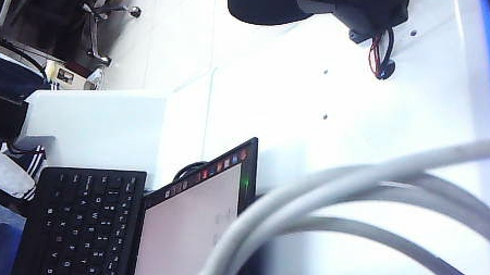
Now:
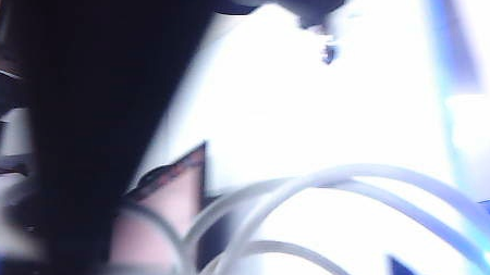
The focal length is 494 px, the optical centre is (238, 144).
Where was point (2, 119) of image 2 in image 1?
[27, 100]
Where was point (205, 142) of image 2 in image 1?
[256, 140]
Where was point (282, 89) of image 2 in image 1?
[335, 95]
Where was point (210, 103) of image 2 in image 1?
[252, 103]
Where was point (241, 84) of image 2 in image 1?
[288, 86]
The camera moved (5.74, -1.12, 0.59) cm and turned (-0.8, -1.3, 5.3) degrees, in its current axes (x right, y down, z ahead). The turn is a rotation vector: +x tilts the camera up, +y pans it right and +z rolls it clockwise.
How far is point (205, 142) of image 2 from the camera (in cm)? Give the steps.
In image 1: (256, 140)
Lens distortion: small
Without the rotation = (256, 140) rotated by (0.8, 1.3, -5.3) degrees = (266, 131)
Parallax in x = 266 − 205 = 61 px
Pixels from centre = 266 − 238 = 28 px
Depth = (focal length × move right − pixels from centre × move ahead) / parallax = (494 × 5.74 − 28 × 0.59) / 61 = (2835.56 − 16.52) / 61 = 2819.04 / 61 = 46.2 cm
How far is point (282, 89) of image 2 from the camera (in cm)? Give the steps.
In image 1: (335, 95)
Lens distortion: small
Without the rotation = (335, 95) rotated by (0.8, 1.3, -5.3) degrees = (342, 78)
Parallax in x = 342 − 282 = 60 px
Pixels from centre = 342 − 238 = 104 px
Depth = (focal length × move right − pixels from centre × move ahead) / parallax = (494 × 5.74 − 104 × 0.59) / 60 = (2835.56 − 61.36) / 60 = 2774.2 / 60 = 46.2 cm
